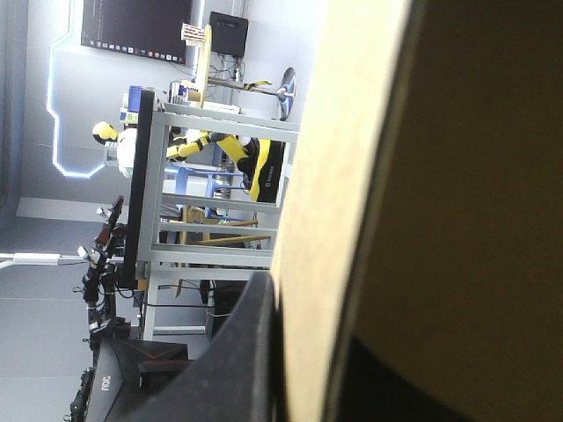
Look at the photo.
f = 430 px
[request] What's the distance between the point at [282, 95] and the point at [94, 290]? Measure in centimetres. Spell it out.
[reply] Two hundred sixty-three centimetres
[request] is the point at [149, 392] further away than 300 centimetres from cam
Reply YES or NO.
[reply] NO
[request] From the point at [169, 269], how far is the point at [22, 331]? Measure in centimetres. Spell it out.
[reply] One hundred ninety-seven centimetres
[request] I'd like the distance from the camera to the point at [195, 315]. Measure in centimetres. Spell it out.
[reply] Three hundred sixty-three centimetres
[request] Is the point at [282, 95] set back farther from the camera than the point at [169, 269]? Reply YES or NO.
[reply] YES
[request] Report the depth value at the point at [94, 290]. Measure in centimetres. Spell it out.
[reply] Two hundred ten centimetres
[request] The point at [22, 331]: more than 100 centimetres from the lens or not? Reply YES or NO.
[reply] YES
